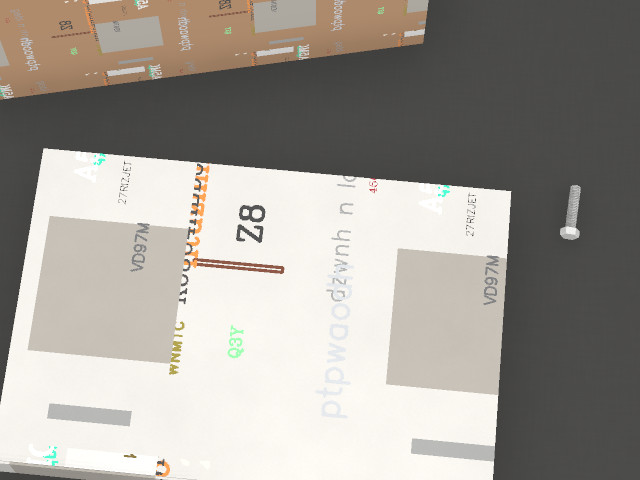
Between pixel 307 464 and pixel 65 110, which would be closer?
pixel 307 464

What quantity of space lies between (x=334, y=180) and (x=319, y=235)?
28 mm

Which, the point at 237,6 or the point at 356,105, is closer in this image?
the point at 237,6

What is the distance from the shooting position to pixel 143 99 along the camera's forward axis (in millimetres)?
820

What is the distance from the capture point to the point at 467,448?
0.742m

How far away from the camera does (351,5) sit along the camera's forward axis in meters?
0.782

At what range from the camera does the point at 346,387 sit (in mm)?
751

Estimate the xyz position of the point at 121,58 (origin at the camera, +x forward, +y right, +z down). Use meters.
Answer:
(0.798, -0.093, -0.085)

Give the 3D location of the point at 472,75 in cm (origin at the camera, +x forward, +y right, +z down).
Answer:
(82.5, 7.4, -8.0)

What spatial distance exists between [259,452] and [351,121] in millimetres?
172

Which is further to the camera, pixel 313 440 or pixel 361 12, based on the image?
pixel 361 12

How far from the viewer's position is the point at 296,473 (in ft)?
2.420

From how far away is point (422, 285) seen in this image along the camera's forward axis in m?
0.768

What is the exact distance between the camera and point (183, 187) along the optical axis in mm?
784

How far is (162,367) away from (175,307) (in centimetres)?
2.8

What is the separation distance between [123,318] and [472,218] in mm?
165

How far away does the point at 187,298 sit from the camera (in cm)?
76.5
